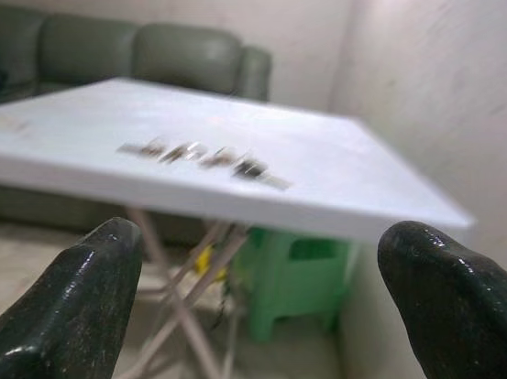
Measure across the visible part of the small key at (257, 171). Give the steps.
True span ≈ 7.2 cm
Edges: (237, 165), (287, 181)
Apparent span = √((287 - 237)² + (181 - 165)²) = 52 px
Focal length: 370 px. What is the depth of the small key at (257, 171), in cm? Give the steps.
Distance = focal length · true span / apparent span = 370 · 7.2 / 52 = 51.2 cm
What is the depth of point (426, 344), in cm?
8.1
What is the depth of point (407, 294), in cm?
8.8
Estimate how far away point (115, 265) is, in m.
0.080
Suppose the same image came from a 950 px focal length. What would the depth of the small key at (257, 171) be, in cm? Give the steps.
Distance = focal length · true span / apparent span = 950 · 7.2 / 52 = 131.5 cm
